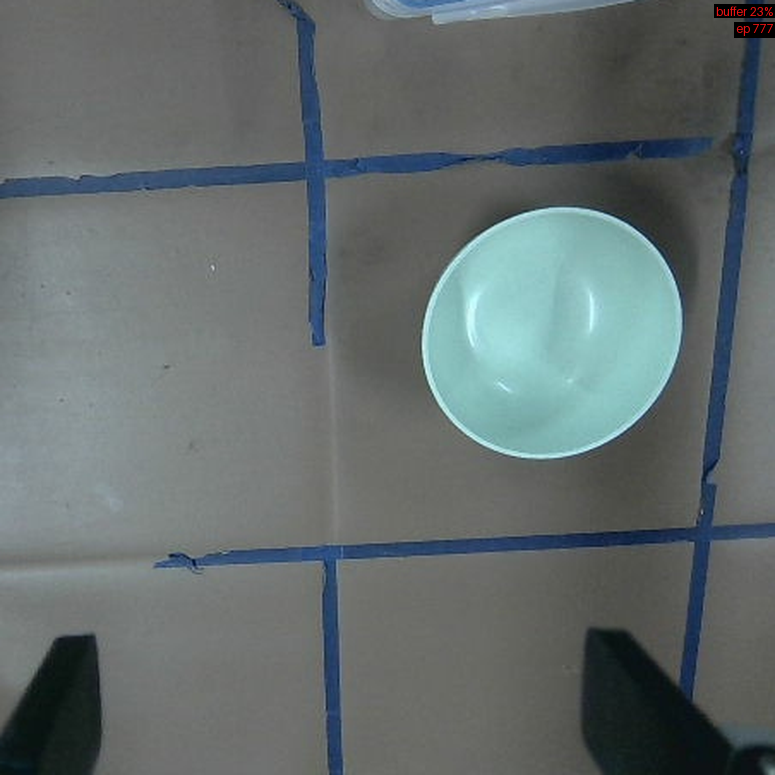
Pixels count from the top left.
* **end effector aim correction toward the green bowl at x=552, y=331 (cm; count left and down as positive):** -14.8, -4.8
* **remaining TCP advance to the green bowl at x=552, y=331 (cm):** 31.1
